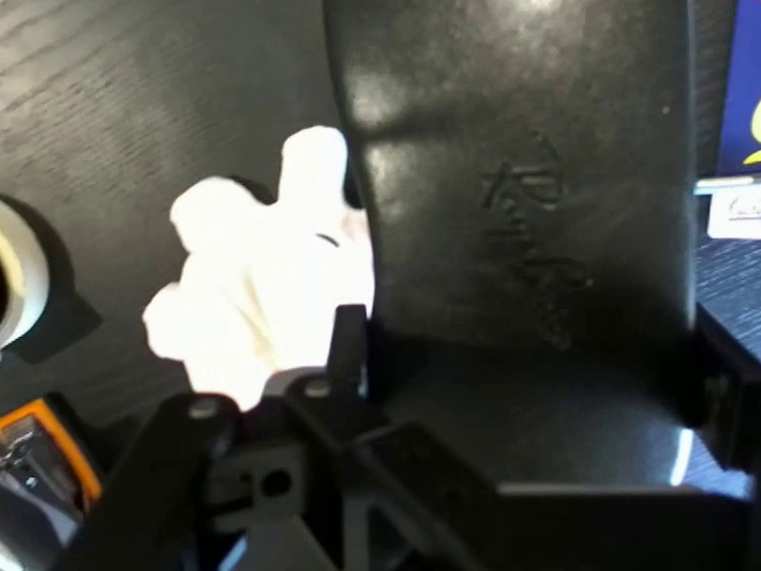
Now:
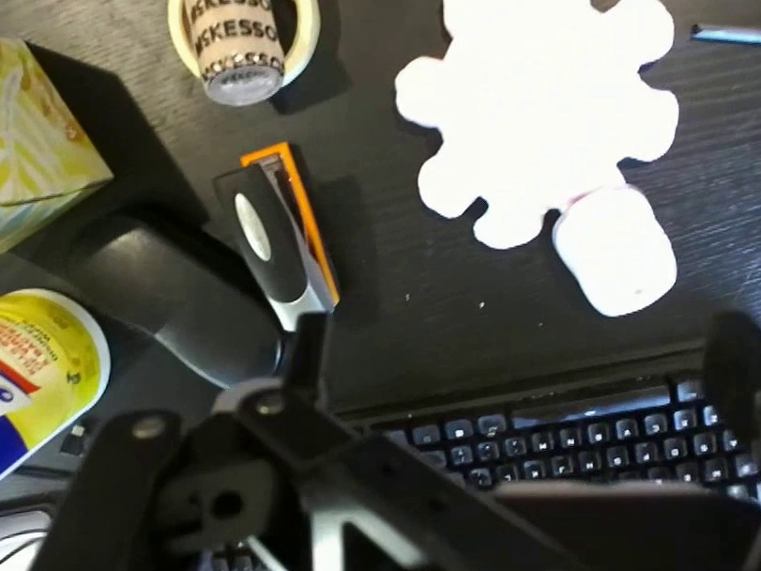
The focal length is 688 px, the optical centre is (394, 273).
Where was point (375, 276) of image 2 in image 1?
hidden
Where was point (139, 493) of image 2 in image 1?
on the gripper
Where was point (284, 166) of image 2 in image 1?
[43, 426]
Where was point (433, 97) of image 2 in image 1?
[190, 329]
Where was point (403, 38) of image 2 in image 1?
[148, 259]
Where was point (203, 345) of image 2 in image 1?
out of view
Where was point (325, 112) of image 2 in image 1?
[79, 354]
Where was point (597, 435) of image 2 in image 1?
out of view
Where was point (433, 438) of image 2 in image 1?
out of view
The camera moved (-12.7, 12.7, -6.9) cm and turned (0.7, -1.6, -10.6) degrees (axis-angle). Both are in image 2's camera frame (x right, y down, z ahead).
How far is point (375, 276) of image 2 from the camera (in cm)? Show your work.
Same point in image 1: hidden, so can't triangulate
Depth ≈ 49.4 cm
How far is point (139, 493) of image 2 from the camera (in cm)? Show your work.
Same point in image 1: it moves with the camera, so can't triangulate
Depth ≈ 9.3 cm
